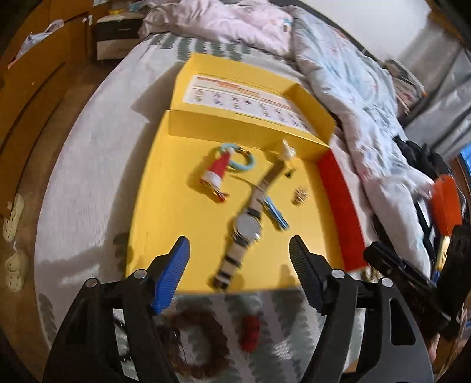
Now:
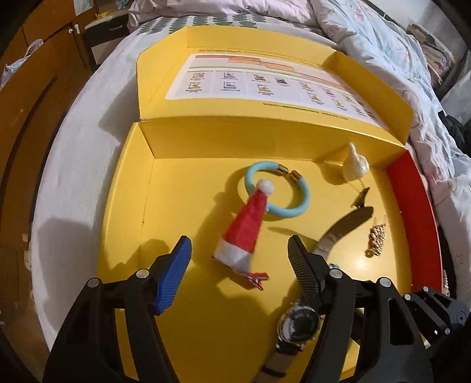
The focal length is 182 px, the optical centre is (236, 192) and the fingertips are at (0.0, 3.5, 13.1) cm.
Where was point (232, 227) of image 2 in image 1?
[211, 166]
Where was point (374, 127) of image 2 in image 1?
[304, 132]
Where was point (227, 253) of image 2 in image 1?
[208, 175]
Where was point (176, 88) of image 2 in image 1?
[187, 96]
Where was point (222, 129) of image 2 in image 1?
[211, 123]
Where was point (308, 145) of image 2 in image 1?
[257, 138]
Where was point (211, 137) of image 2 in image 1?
[204, 126]
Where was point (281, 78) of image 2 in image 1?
[248, 100]
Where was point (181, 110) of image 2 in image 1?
[192, 109]
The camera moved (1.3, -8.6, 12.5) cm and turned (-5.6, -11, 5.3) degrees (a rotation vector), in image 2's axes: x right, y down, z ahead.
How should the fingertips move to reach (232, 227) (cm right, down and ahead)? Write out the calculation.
Same point in image 1: (211, 166)
Lens distortion: small
Without the rotation = (211, 166) rotated by (5.6, 11, -5.3) degrees = (243, 149)
Shift in y = 149 - 227 = -78 px
Pixels from centre = 149 - 192 = -43 px
Depth = (focal length * move down - pixels from centre * move ahead) / shift = (182 * (-8.6) - (-43) * 12.5) / (-78) = (-1565.2 - (-537.5)) / (-78) = -1027.7 / (-78) = 13.2 cm
Right of the camera = (x - centre x) * depth / focal length = (232 - 236) * 13.2 / 182 = -0.3 cm
Down from the camera = (y - centre y) * depth / focal length = (227 - 192) * 13.2 / 182 = 2.5 cm
Offset = (right, down, depth) - fingertips = (-0.3, 2.5, 13.2) - (0.0, 3.5, 13.1) = (-0.3, -1.0, 0.1) cm
Between the fingers? yes
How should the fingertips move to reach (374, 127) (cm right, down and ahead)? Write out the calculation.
Same point in image 1: (304, 132)
Lens distortion: too large to triangulate
Depth ~ 16.6 cm
Right of the camera ~ 17.0 cm
Down from the camera ~ -7.9 cm
Offset = (right, down, depth) - fingertips = (17.0, -7.9, 16.6) - (0.0, 3.5, 13.1) = (17.0, -11.4, 3.5) cm
Between the fingers? no
